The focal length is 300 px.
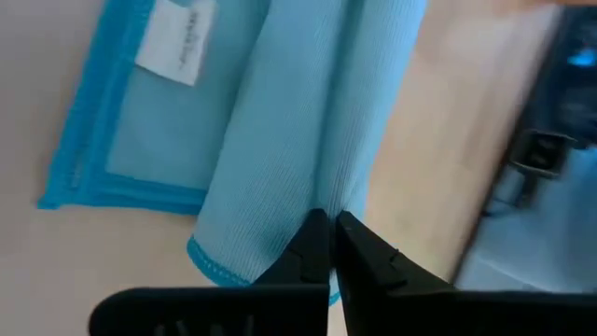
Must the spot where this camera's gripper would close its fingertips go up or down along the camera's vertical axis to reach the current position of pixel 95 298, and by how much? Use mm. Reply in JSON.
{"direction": "down", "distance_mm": 27}

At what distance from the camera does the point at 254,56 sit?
0.12m

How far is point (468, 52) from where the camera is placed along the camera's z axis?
20.8 cm

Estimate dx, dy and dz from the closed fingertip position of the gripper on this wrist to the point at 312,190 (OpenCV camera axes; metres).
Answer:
(-0.006, -0.012, 0.004)

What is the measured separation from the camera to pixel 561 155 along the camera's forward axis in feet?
1.01

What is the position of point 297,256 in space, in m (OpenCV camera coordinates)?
(-0.001, 0.019, 0.068)

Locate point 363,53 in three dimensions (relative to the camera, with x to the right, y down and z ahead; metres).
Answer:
(0.023, -0.044, 0.113)

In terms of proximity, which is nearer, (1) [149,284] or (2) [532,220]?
(1) [149,284]

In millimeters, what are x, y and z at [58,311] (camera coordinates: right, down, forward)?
(-83, 48, 102)

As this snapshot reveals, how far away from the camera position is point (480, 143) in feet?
0.86

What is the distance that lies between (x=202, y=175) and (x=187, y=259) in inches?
1.45

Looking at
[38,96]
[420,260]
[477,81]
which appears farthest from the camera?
[420,260]

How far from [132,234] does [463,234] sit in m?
0.30

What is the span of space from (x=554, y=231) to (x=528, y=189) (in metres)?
0.05

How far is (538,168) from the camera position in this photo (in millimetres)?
322

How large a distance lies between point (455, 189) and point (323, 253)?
23.1cm

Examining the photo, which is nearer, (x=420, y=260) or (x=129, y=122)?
(x=129, y=122)

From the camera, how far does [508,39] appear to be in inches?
9.36

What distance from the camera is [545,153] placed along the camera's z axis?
0.32 metres

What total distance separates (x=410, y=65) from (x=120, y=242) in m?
0.17

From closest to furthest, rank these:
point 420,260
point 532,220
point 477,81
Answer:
point 477,81 < point 420,260 < point 532,220

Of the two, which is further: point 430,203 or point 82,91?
point 430,203

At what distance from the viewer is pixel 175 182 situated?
4.49 inches

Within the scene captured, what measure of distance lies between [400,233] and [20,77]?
0.726 feet

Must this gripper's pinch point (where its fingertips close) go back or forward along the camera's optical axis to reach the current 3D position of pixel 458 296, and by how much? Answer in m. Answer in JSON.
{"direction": "back", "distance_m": 0.075}

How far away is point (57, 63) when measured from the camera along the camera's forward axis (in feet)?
0.27

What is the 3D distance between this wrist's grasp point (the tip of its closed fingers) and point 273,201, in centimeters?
2.2
